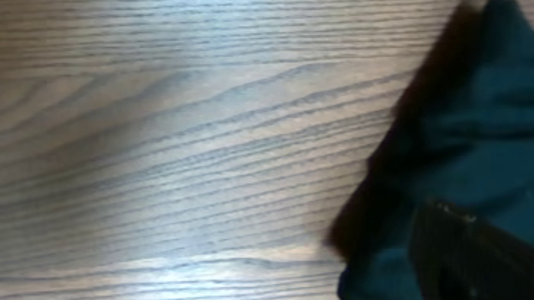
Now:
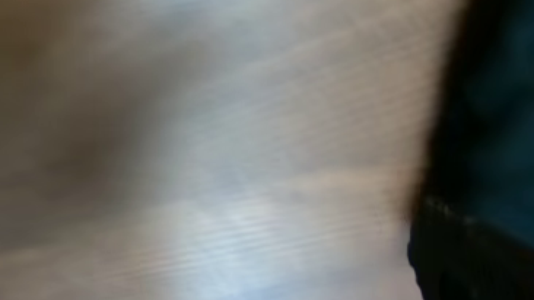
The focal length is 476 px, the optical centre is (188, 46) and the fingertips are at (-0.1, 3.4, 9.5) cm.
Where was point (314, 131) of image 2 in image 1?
[288, 199]
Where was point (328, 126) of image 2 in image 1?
[302, 195]
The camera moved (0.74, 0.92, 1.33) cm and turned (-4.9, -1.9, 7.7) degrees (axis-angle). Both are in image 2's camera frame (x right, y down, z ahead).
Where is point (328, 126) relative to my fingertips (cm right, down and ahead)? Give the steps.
Match in image 1: (302, 195)
Lens distortion: small
Corrected for the turn = (302, 195) rotated by (4.9, 1.9, -7.7) degrees = (332, 135)
Shift in y = 135 - 126 = 9 px, too small to triangulate
Depth by eye ≈ 29.9 cm
Right of the camera = (x - centre x) × depth / focal length = (328 - 188) × 29.9 / 476 = 8.8 cm
Down from the camera = (y - centre y) × depth / focal length = (126 - 46) × 29.9 / 476 = 5.0 cm
Offset = (right, down, depth) - fingertips = (8.8, 5.0, 29.9) - (-0.1, 3.4, 9.5) = (8.9, 1.6, 20.4) cm
Is that point where the fingertips would close? no
